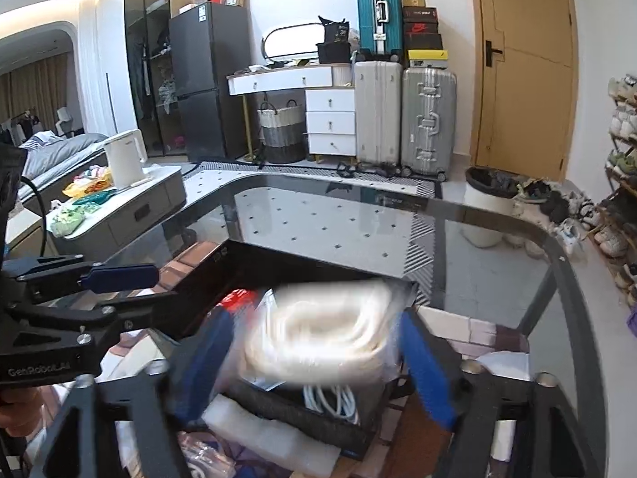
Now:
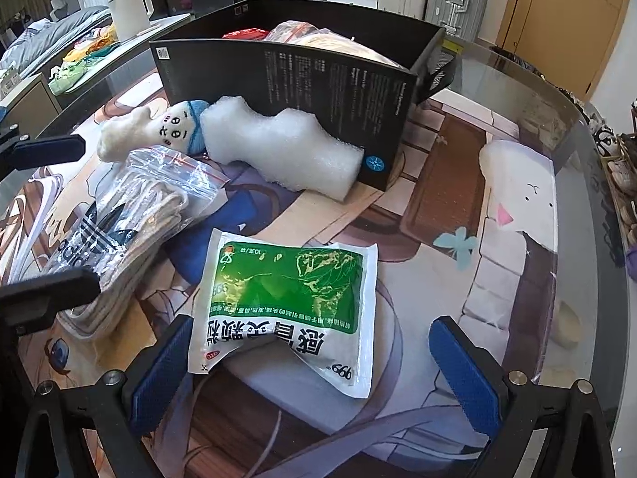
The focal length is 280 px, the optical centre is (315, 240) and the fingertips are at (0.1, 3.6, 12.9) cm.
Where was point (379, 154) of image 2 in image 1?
[353, 450]
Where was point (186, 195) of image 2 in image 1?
[202, 473]
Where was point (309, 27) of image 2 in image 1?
[287, 300]
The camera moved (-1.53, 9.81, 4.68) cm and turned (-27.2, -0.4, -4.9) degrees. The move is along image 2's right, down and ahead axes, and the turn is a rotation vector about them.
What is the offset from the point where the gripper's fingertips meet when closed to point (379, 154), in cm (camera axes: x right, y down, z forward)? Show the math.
Same point in image 1: (353, 450)
Lens distortion: too large to triangulate
Estimated depth ≈ 13.3 cm
Right of the camera ≈ 3.2 cm
Down from the camera ≈ -4.3 cm
Offset = (right, down, depth) - fingertips = (3.2, -4.3, 13.3) - (0.1, 3.6, 12.9) = (3.1, -7.9, 0.4) cm
Is that point where the fingertips would close? no
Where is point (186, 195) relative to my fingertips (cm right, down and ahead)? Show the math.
Same point in image 1: (202, 473)
Lens distortion: too large to triangulate
Estimated depth ≈ 13.3 cm
Right of the camera ≈ -6.7 cm
Down from the camera ≈ -2.4 cm
Offset = (right, down, depth) - fingertips = (-6.7, -2.4, 13.3) - (0.1, 3.6, 12.9) = (-6.8, -6.0, 0.4) cm
Is that point where the fingertips would close? no
